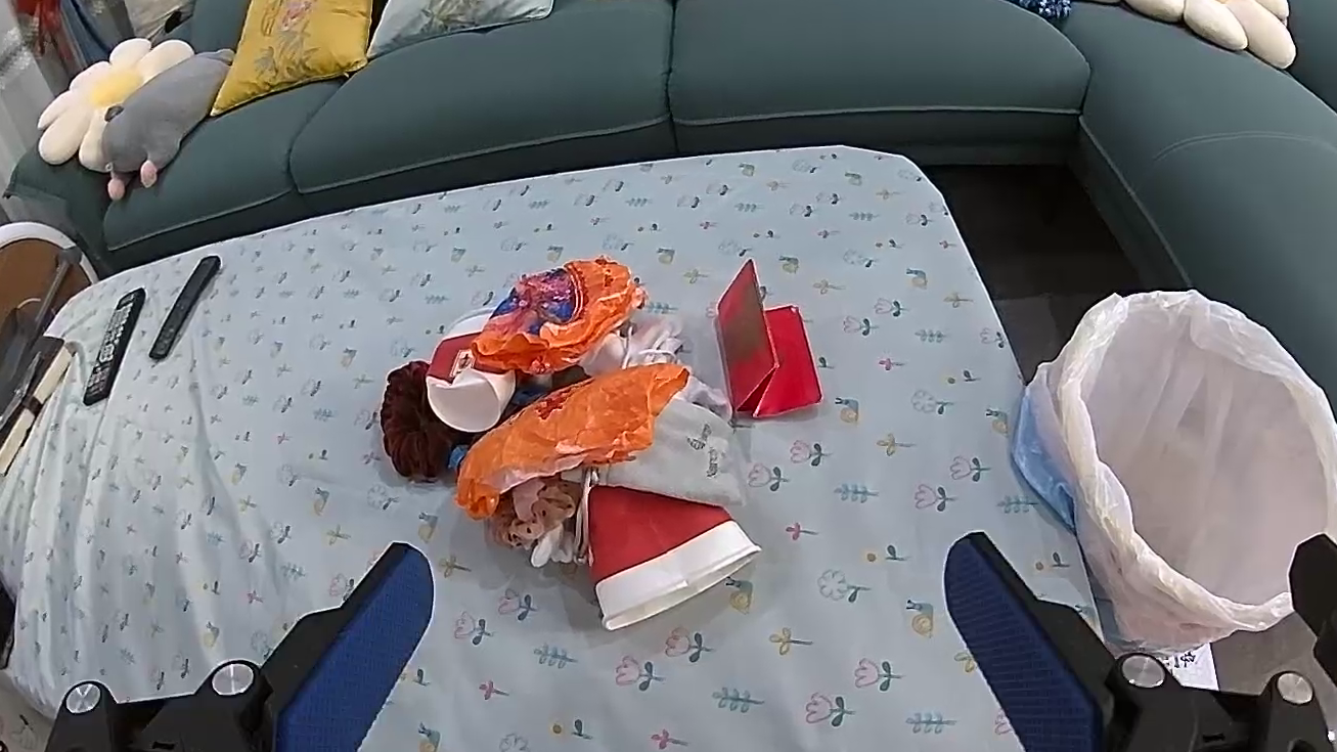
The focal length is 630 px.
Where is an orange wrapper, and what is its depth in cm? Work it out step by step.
Position in the image: (598, 419)
Edges: (457, 480), (683, 387)
Span in pixels = √((683 - 457)² + (480 - 387)²) = 244 px
Actual span ≈ 12.8 cm
Depth = focal length · actual span / span in pixels = 630 · 12.8 / 244 = 33.0 cm
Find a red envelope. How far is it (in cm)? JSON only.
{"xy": [769, 364], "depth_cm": 35.3}
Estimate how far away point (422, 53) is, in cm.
102.4
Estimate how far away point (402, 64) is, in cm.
101.0
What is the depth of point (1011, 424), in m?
0.353
